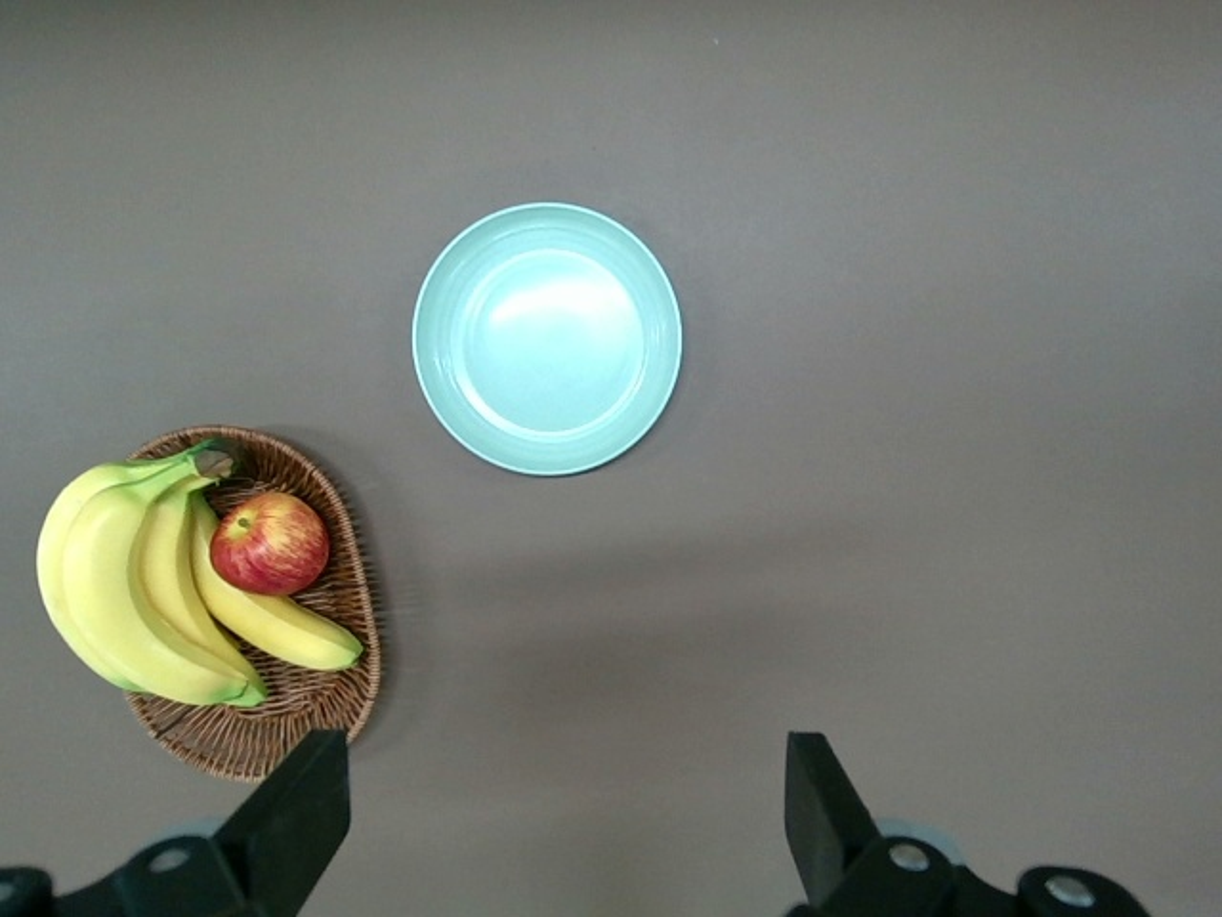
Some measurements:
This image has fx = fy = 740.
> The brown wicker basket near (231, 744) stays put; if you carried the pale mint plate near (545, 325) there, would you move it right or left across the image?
Left
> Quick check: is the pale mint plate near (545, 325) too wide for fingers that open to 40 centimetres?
No
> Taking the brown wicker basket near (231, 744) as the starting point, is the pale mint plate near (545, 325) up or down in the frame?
Up
